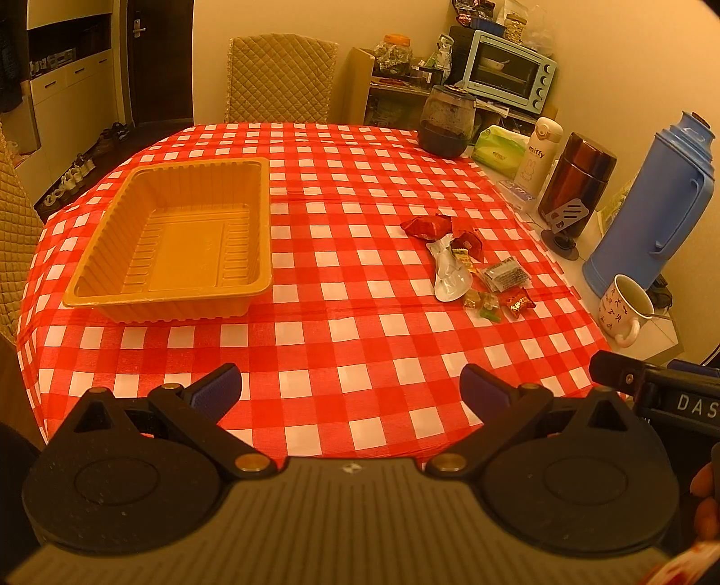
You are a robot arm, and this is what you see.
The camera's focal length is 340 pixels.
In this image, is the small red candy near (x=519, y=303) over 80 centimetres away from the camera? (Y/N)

N

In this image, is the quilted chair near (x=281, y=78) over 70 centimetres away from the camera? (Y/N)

Y

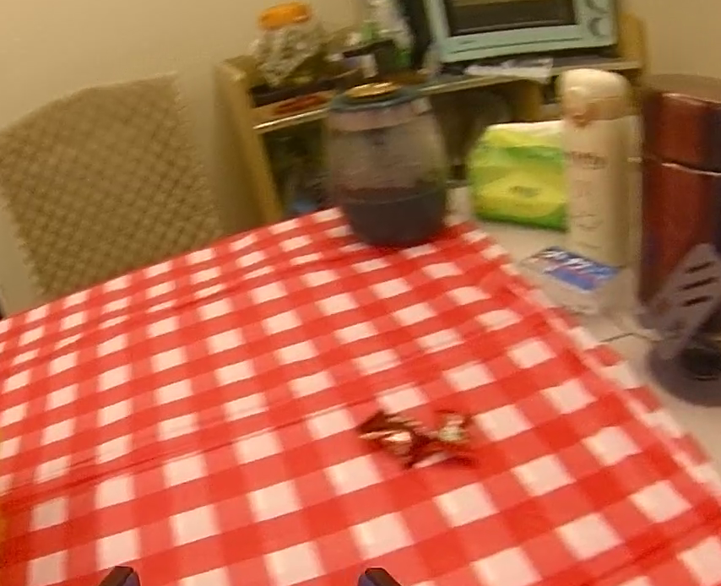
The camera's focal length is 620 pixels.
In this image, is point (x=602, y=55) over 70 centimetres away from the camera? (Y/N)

Y

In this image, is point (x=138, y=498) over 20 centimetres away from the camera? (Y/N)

Y

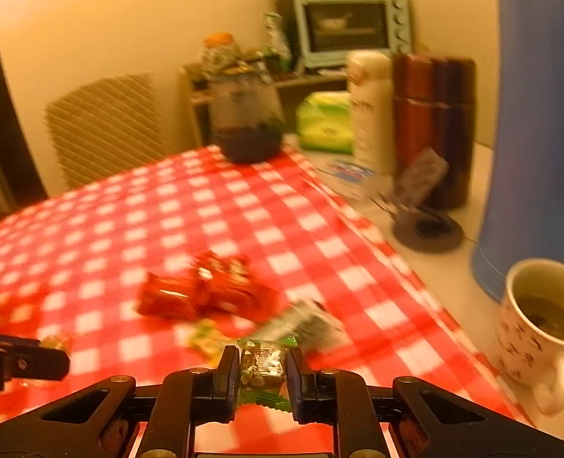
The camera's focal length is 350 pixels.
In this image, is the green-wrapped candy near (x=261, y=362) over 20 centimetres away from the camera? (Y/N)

N

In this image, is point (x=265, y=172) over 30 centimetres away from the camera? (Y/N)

Y

